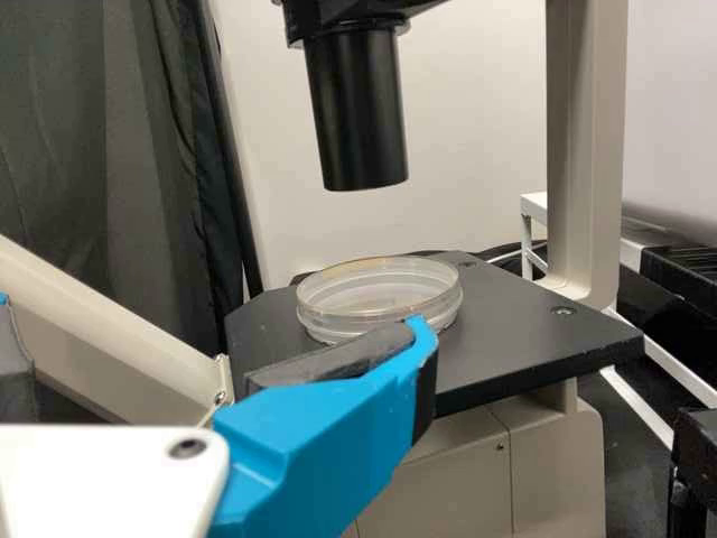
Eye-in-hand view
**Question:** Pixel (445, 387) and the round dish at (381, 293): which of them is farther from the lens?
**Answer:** The round dish at (381, 293)

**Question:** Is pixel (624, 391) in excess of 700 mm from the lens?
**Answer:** Nope

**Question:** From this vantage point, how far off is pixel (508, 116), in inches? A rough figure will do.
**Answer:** Around 34 in

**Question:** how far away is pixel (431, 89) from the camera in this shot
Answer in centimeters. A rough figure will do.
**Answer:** Around 86 cm

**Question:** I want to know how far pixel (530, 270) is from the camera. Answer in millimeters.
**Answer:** Around 710 mm

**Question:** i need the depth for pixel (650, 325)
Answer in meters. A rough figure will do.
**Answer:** Around 0.43 m

